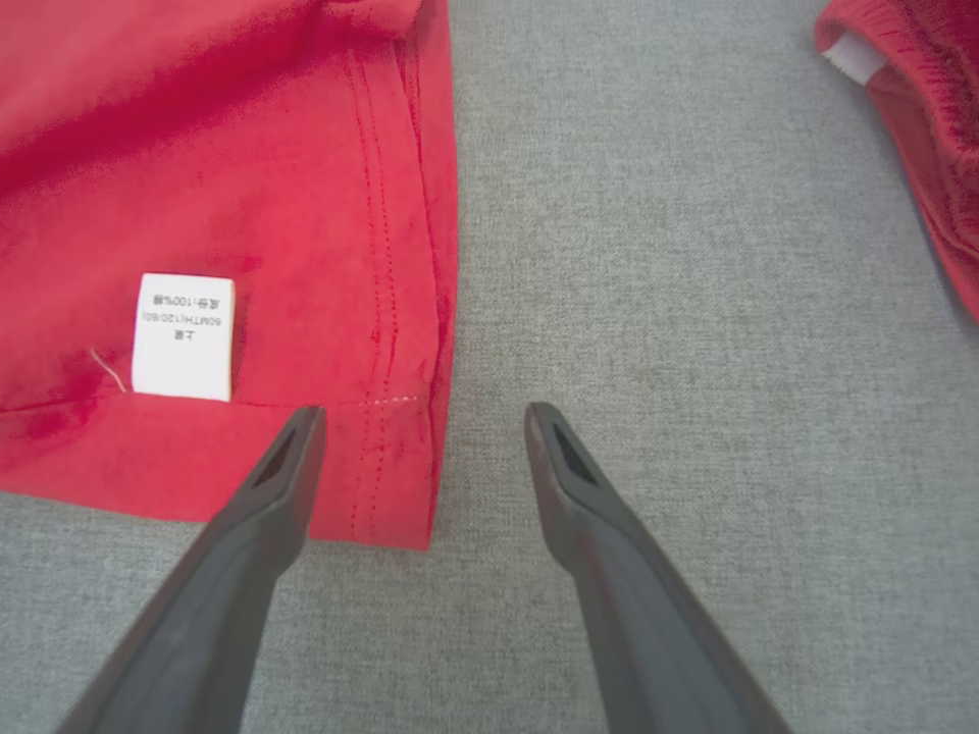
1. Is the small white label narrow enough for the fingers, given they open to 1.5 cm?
no
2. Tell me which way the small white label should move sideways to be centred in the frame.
right
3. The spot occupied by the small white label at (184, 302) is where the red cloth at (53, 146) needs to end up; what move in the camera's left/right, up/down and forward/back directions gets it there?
right 3.9 cm; down 4.4 cm; back 0.2 cm
